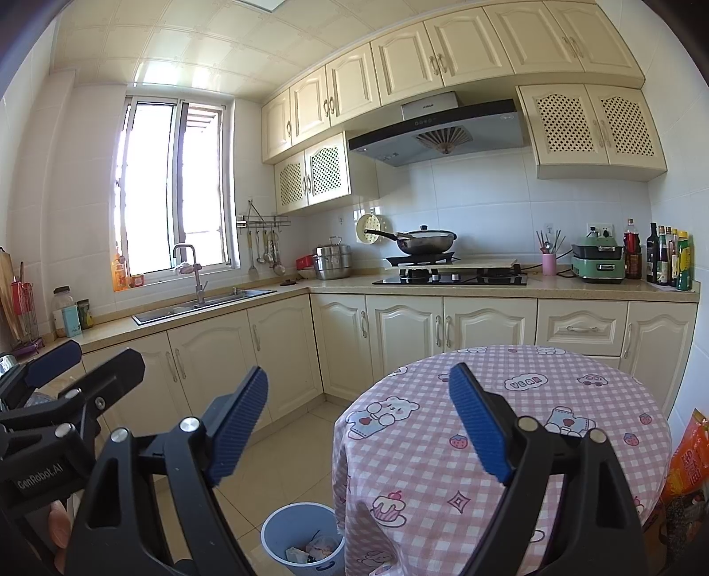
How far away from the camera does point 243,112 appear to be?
5.613ft

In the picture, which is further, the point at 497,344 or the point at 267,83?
the point at 267,83

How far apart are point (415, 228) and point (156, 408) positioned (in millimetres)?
1790

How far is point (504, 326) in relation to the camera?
38.58 inches

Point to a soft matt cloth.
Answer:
(480, 524)

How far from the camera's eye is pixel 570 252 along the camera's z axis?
114.0 cm

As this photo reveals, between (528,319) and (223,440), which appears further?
(528,319)

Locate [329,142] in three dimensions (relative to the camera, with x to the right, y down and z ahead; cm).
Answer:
(-18.6, -103.5, 163.3)

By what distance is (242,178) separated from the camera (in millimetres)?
1797

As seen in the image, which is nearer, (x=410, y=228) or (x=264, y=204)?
(x=410, y=228)

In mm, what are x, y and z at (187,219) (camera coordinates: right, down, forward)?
(-1221, -550, 1639)

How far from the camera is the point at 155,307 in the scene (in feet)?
4.36

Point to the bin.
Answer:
(304, 539)

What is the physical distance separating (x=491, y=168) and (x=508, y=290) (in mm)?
869

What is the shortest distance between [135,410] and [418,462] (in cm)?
116.3

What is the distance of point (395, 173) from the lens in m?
1.75

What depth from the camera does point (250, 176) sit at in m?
1.85

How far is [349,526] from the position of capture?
0.950 feet

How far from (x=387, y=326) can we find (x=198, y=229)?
151.5 centimetres
